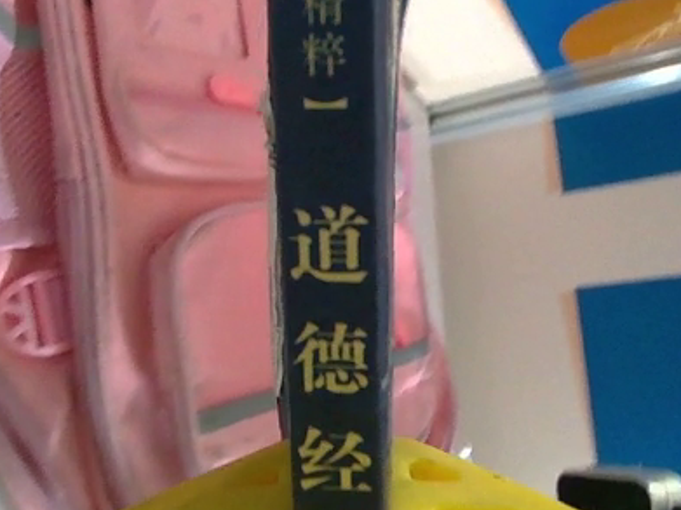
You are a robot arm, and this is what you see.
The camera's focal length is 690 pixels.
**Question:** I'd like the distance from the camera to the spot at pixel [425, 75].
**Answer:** ~0.793 meters

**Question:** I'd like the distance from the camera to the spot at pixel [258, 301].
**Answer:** ~0.322 meters

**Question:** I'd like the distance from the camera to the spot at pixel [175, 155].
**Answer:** ~0.293 meters

